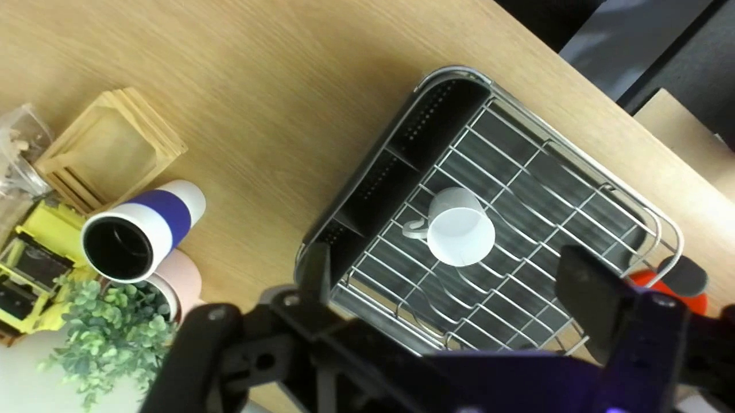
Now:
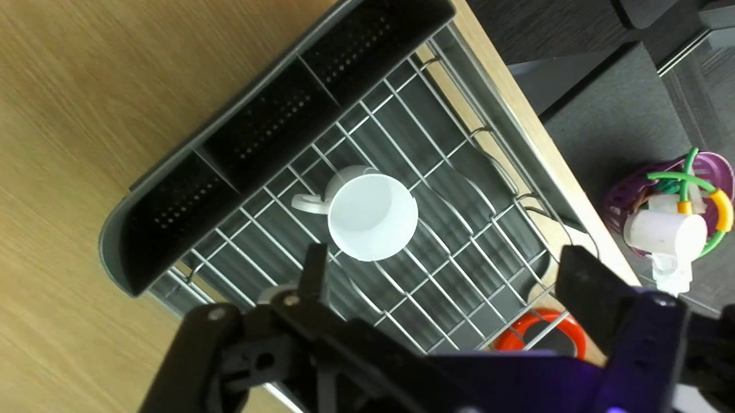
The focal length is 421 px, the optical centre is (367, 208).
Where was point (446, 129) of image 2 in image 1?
[520, 144]
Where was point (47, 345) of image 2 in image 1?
hidden
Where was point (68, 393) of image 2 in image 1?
hidden
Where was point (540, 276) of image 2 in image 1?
[635, 247]
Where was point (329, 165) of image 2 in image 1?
[429, 192]
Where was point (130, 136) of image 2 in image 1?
[292, 192]
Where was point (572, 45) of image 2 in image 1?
out of view
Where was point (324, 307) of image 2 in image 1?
on the gripper
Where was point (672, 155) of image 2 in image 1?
out of view
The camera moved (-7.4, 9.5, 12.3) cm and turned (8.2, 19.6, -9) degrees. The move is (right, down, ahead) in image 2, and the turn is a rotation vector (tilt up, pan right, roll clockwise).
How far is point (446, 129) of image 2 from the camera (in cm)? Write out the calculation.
In image 1: (520, 144)
Lens distortion: small
Without the rotation = (520, 144) rotated by (-8.2, -19.6, 9) degrees = (372, 219)
Parallax in y = 219 − 129 = 90 px
Pixels from centre = 219 − 208 = 11 px
Depth = (focal length × move down − pixels from centre × move ahead) / parallax = (421 × 9.5 − 11 × 12.3) / 90 = (3999.5 − 135.3) / 90 = 3864.2 / 90 = 42.9 cm
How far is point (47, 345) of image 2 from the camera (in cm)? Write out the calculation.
In image 1: hidden, so can't triangulate
Estimated depth ≈ 43.9 cm
